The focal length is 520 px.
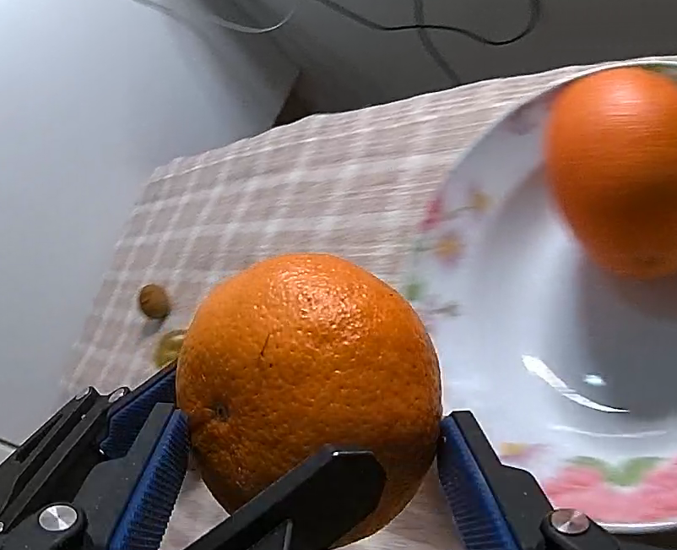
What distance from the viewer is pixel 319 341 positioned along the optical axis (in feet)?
0.34

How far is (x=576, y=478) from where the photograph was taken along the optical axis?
0.446ft

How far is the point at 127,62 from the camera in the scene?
53.9 cm

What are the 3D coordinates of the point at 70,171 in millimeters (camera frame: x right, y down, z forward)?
(-286, -113, 498)

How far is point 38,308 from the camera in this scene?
473 mm

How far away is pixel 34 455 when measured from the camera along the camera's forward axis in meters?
0.15

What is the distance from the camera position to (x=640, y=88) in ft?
0.44

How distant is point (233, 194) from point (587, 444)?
32.2 cm

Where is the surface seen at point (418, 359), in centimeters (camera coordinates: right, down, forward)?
(1.8, 1.8, 11.2)

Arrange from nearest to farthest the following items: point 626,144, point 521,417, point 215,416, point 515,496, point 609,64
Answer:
point 515,496 → point 215,416 → point 626,144 → point 521,417 → point 609,64

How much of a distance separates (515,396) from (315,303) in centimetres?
10.0

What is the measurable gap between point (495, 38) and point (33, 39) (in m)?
0.52

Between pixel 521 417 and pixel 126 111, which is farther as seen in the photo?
pixel 126 111

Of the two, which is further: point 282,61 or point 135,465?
point 282,61

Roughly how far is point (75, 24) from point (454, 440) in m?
0.59

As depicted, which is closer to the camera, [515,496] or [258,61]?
[515,496]

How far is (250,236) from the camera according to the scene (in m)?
0.35

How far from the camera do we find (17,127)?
0.45 meters

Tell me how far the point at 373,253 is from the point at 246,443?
0.592 ft

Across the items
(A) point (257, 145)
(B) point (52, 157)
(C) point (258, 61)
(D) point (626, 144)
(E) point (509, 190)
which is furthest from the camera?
(C) point (258, 61)

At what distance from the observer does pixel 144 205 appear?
51.3cm

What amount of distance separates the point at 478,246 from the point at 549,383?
0.208 feet

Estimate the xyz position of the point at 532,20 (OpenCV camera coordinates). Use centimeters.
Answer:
(22.5, -28.9, 51.5)
